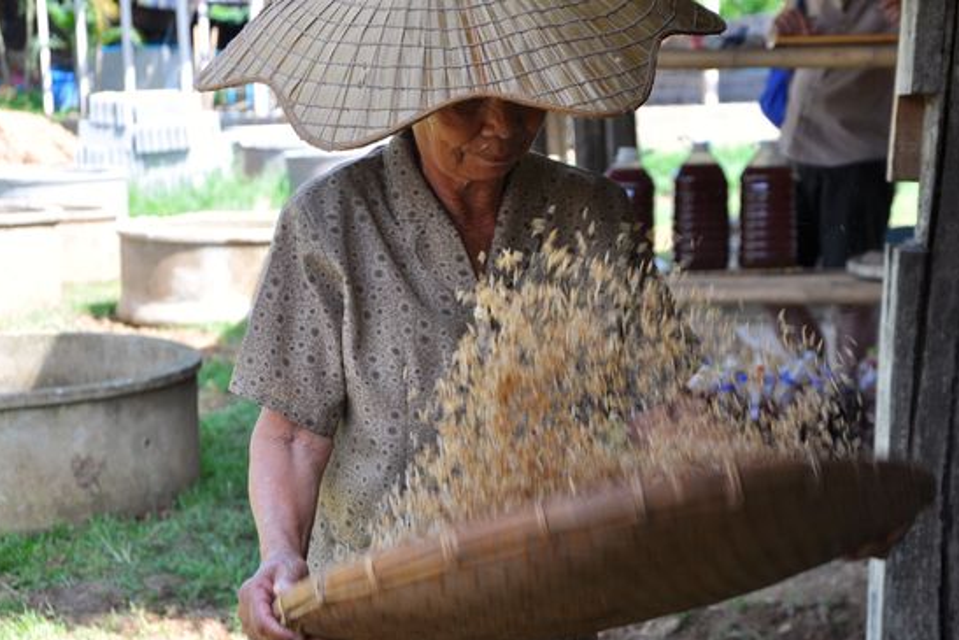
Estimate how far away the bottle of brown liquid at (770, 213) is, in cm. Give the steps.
Endpoints: (767, 141), (766, 268)
True span ≈ 37.4 cm
Span in the image = √((767 − 766)² + (268 − 141)²) = 127 px
Focal length ≈ 1490 px
Distance = focal length × true span ÷ span in the image = 1490 × 37.4 ÷ 127 = 438.8 cm
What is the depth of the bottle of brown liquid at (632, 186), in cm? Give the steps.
Endpoints: (620, 147), (652, 239)
True span ≈ 28.5 cm
Span in the image = √((652 − 620)² + (239 − 147)²) = 97 px
Distance = focal length × true span ÷ span in the image = 1490 × 28.5 ÷ 97 = 437.8 cm
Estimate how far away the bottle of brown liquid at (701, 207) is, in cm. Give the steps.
Endpoints: (701, 142), (701, 271)
True span ≈ 38.1 cm
Span in the image = 271 − 142 = 129 px
Distance = focal length × true span ÷ span in the image = 1490 × 38.1 ÷ 129 = 440.1 cm
